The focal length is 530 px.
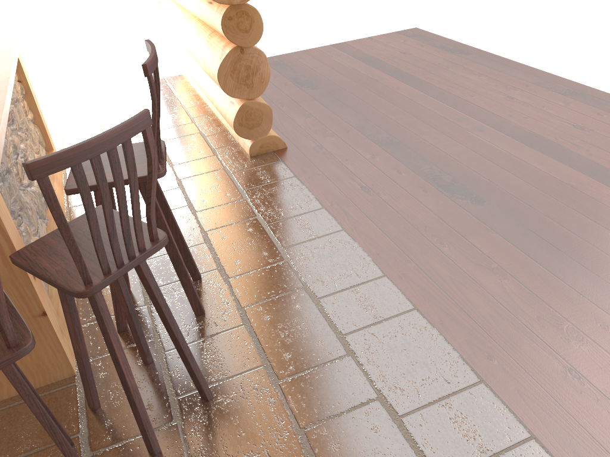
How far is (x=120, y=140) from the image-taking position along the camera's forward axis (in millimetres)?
1508

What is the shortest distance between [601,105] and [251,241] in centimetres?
337

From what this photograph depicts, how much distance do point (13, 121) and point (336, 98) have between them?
300cm

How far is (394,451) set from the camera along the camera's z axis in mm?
2031

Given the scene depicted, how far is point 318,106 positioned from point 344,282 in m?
2.67

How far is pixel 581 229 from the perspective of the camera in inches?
122

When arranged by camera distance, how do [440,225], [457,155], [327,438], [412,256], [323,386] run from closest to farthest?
[327,438], [323,386], [412,256], [440,225], [457,155]

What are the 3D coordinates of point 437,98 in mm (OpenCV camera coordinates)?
(1260, -1237, 5023)

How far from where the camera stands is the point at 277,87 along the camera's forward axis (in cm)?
567

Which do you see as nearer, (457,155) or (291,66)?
(457,155)

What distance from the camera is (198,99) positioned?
5567 mm

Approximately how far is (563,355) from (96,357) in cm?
218

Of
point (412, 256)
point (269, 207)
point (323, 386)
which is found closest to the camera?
point (323, 386)

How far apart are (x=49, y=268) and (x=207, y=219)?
1823 mm

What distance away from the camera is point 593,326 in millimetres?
2478

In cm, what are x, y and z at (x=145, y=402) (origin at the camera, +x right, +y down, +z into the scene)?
(-70, 77, 233)

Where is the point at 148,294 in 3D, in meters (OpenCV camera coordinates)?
(-0.59, 0.25, 2.00)

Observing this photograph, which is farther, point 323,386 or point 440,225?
point 440,225

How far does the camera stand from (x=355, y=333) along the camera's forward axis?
8.42 feet

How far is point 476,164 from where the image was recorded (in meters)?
3.88

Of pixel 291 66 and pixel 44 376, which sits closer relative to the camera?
pixel 44 376

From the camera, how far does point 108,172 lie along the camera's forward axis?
232 centimetres

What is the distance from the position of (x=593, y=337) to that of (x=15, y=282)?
8.30 ft
